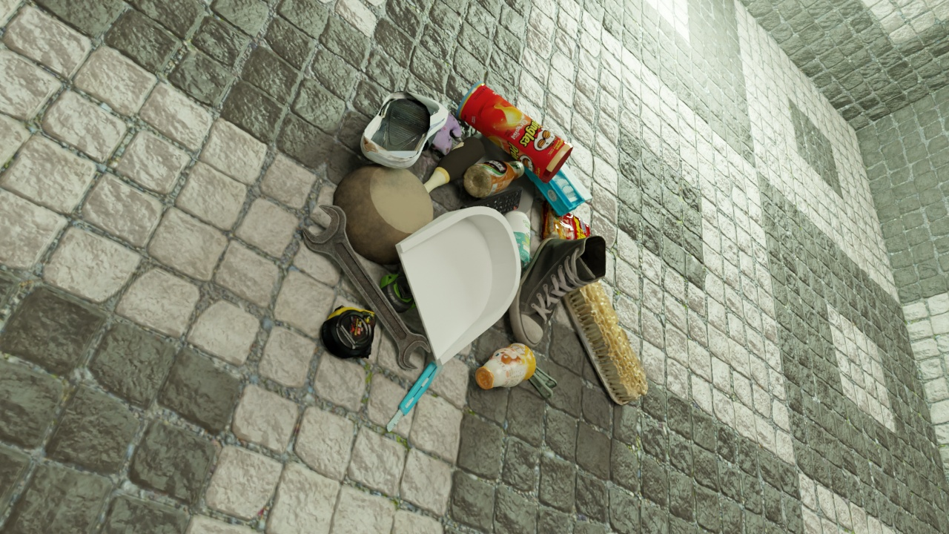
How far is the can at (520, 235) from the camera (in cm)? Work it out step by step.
Edge pixels: (510, 211), (528, 264)
Actual size across the line of sight: about 10.1 cm
Apparent size = sqrt((528 - 510)^2 + (264 - 211)^2) = 56 px
Focal length: about 680 px
Depth = focal length * actual size / apparent size = 680 * 10.1 / 56 = 122.6 cm
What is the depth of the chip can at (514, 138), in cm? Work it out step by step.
Edge pixels: (465, 94), (562, 166)
Actual size across the line of sight: about 22.6 cm
Apparent size = sqrt((562 - 465)^2 + (166 - 94)^2) = 121 px
Depth = focal length * actual size / apparent size = 680 * 22.6 / 121 = 127.0 cm
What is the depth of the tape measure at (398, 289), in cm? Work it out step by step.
Edge pixels: (387, 274), (405, 311)
Actual size across the line of sight: about 6.3 cm
Apparent size = sqrt((405 - 387)^2 + (311 - 274)^2) = 41 px
Depth = focal length * actual size / apparent size = 680 * 6.3 / 41 = 104.5 cm
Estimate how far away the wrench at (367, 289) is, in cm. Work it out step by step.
Edge pixels: (324, 229), (414, 369)
Actual size across the line of sight: about 24.0 cm
Apparent size = sqrt((414 - 324)^2 + (369 - 229)^2) = 166 px
Depth = focal length * actual size / apparent size = 680 * 24.0 / 166 = 98.3 cm
